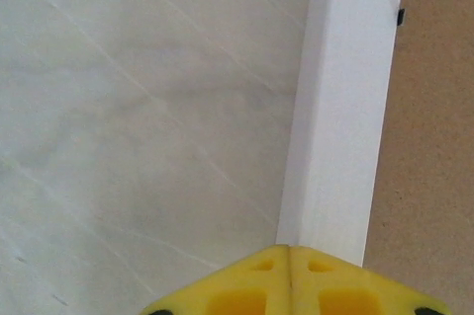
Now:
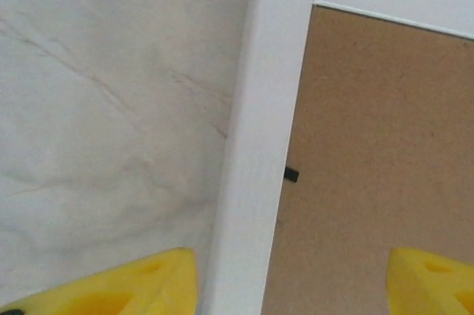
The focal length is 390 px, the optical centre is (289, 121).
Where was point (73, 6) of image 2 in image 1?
out of view
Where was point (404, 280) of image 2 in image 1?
on the gripper
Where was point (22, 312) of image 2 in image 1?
on the gripper
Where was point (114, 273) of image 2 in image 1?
on the gripper
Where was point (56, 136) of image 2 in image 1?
out of view
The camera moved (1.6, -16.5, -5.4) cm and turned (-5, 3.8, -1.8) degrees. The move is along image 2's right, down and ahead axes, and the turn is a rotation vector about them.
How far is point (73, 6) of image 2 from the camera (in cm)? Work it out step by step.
In image 1: out of view, so can't triangulate
Depth: about 13.2 cm
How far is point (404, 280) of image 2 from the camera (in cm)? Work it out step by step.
In image 1: it moves with the camera, so can't triangulate
Depth: about 8.2 cm
